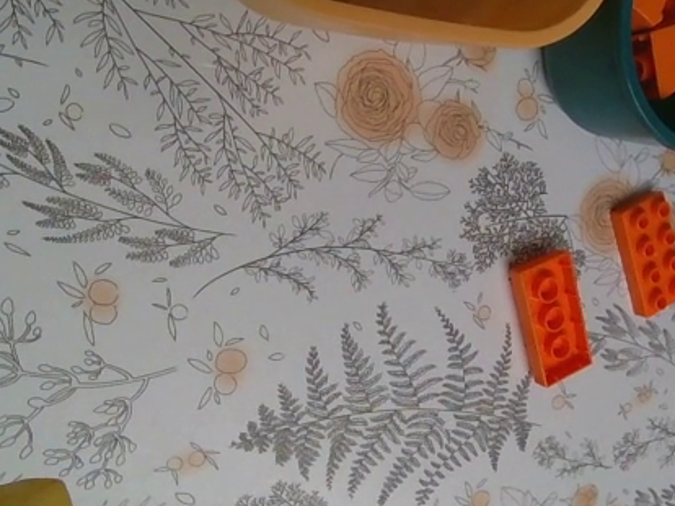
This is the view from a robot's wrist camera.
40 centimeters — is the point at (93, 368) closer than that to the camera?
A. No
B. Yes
B
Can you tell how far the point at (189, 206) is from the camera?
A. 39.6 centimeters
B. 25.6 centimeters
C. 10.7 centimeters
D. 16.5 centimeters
B
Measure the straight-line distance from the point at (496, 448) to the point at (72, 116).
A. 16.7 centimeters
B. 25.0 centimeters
B
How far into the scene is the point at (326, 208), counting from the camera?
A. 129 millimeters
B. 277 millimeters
B
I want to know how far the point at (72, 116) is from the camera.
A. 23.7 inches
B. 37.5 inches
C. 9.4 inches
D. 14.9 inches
C
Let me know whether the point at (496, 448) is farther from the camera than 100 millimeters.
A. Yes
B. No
A
